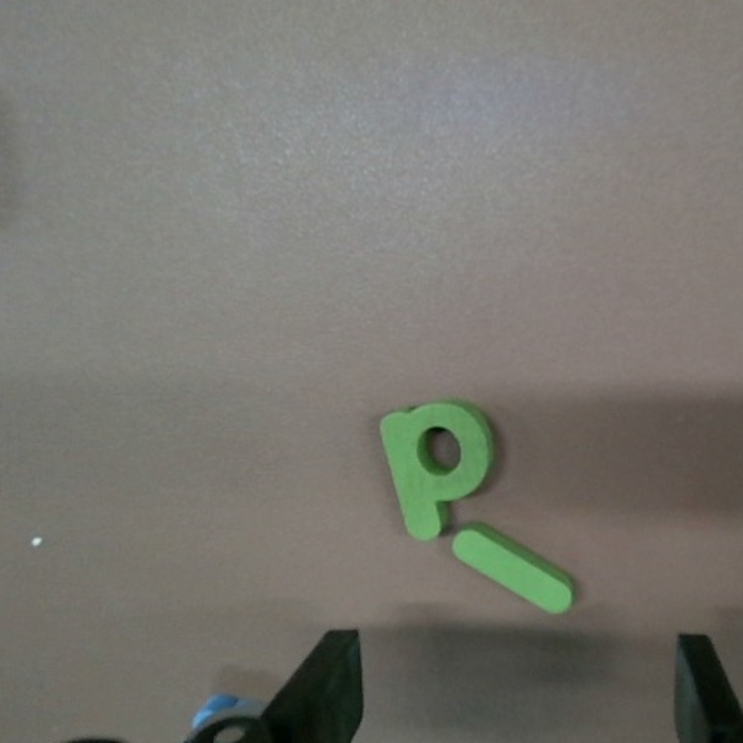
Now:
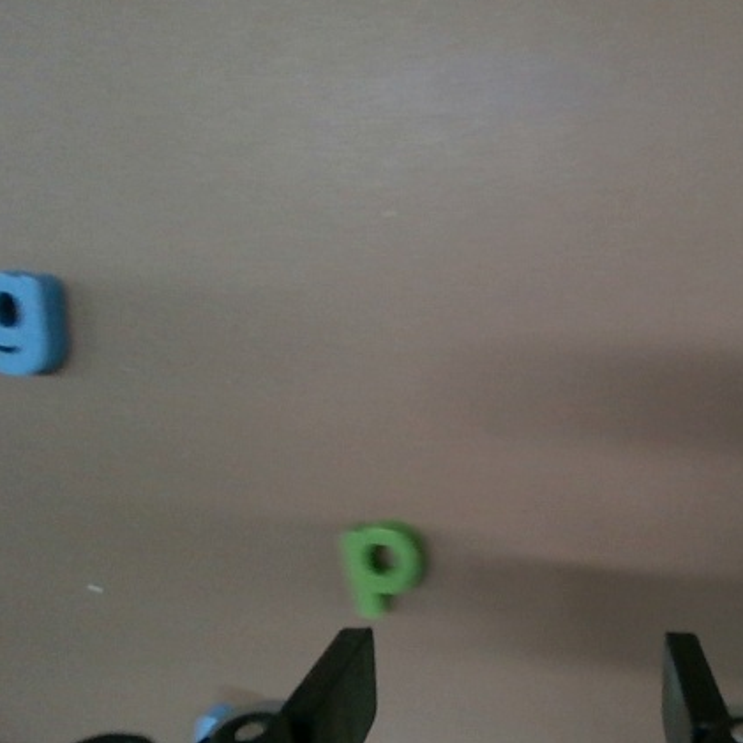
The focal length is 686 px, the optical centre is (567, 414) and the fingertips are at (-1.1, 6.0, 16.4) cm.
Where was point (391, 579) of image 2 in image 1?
[452, 477]
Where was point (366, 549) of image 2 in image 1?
[419, 436]
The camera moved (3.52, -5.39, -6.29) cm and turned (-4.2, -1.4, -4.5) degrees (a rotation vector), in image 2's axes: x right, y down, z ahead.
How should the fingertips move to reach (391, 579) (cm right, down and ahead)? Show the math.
Same point in image 1: (452, 477)
Lens distortion: small
Corrected for the turn = (452, 477) rotated by (4.2, 1.4, 4.5) degrees = (467, 418)
Disparity in y = 418 - 579 = -161 px
Pixels from centre = 418 - 414 = 4 px
Depth = (focal length × move down - pixels from centre × move ahead) / disparity = (686 × (-5.39) - 4 × (-6.29)) / (-161) = (-3697.54 - (-25.16)) / (-161) = -3672.38 / (-161) = 22.8 cm
Right of the camera = (x - centre x) × depth / focal length = (391 - 567) × 22.8 / 686 = -5.8 cm
Down from the camera = (y - centre y) × depth / focal length = (579 - 414) × 22.8 / 686 = 5.5 cm
Offset = (right, down, depth) - fingertips = (-5.8, 5.5, 22.8) - (-1.1, 6.0, 16.4) = (-4.7, -0.5, 6.4) cm
Between the fingers? no
